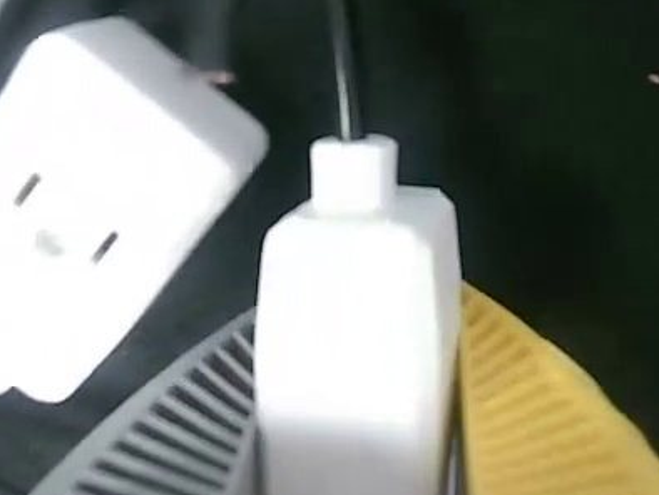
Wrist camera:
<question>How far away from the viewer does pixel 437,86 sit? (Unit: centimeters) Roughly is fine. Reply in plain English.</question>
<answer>In camera coordinates, pixel 437,86 has a depth of 11cm.</answer>
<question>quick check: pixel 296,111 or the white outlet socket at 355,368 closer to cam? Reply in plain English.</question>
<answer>Of the two, pixel 296,111 and the white outlet socket at 355,368, the one nearest the camera is the white outlet socket at 355,368.</answer>
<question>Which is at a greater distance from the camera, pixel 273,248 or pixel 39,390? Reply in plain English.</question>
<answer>Given pixel 273,248 and pixel 39,390, the farther one from the lens is pixel 39,390.</answer>
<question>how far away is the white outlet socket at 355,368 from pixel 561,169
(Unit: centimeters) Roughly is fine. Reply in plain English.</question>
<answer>Taking depth into account, pixel 561,169 and the white outlet socket at 355,368 are 5cm apart.</answer>
